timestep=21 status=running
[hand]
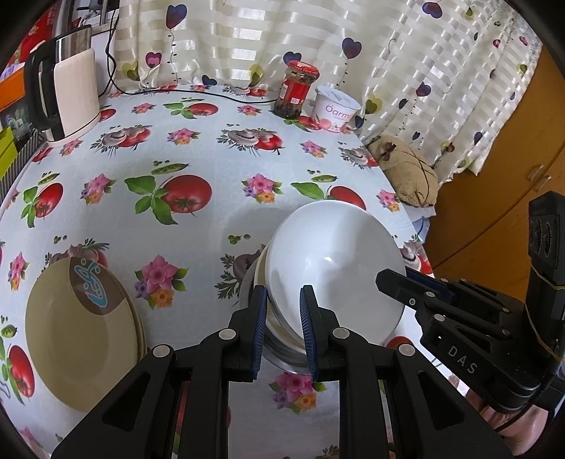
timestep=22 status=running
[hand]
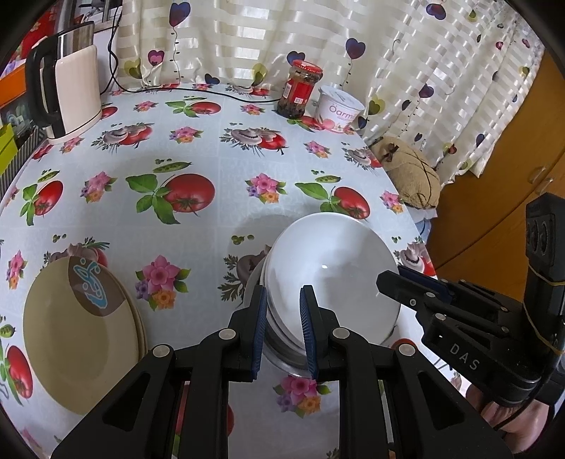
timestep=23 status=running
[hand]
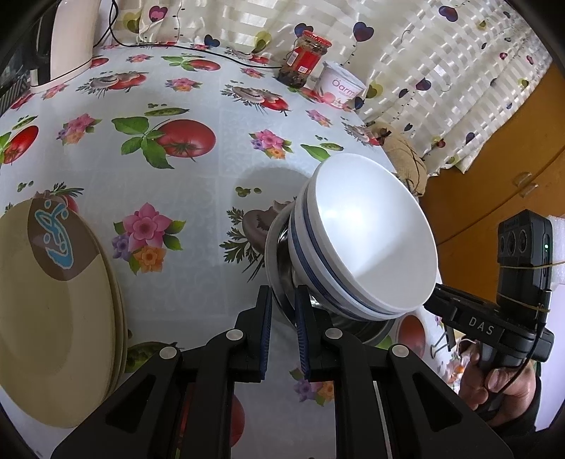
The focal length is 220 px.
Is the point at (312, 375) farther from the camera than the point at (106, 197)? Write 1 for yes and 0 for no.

0

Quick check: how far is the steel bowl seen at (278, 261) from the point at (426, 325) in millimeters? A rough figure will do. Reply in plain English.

Around 248 millimeters, point to point.

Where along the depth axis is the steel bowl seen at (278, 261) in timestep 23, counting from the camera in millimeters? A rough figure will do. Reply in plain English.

Roughly 139 millimeters from the viewpoint.

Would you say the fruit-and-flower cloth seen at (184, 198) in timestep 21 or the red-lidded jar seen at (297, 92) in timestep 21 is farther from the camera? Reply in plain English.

The red-lidded jar is farther.

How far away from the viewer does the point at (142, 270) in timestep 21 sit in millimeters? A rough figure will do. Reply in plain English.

Approximately 192 millimeters.

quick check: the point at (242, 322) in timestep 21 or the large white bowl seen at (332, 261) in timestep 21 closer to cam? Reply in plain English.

The point at (242, 322) in timestep 21 is closest.

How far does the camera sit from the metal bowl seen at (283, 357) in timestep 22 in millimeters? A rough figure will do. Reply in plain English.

About 147 millimeters from the camera.

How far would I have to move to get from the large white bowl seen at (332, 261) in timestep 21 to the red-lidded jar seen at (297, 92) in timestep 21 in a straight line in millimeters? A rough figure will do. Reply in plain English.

382 millimeters or so.

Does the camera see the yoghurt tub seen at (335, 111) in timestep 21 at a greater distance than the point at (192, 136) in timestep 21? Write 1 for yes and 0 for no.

1

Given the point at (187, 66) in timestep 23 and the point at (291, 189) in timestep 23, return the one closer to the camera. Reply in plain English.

The point at (291, 189) in timestep 23 sits closer.

